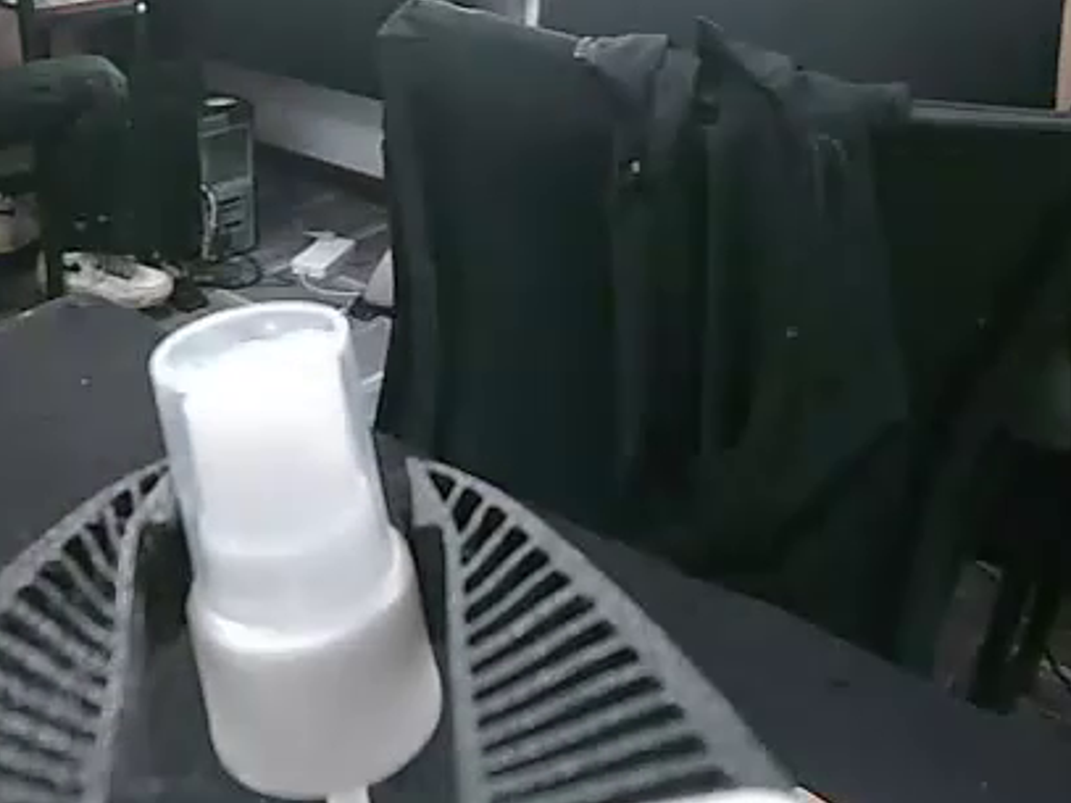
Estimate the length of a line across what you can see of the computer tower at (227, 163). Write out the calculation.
Physical size: about 30.5 cm
Opposite edges: (225, 95), (230, 253)
Apparent size = sqrt((230 - 225)^2 + (253 - 95)^2) = 158 px
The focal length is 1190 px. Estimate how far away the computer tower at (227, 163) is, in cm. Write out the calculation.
Distance = focal length * physical size / apparent size = 1190 * 30.5 / 158 = 229.7 cm
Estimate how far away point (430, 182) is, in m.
0.71
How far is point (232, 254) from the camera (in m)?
2.31
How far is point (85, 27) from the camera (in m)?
2.12
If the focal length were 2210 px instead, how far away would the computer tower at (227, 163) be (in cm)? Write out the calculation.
Distance = focal length * physical size / apparent size = 2210 * 30.5 / 158 = 426.6 cm
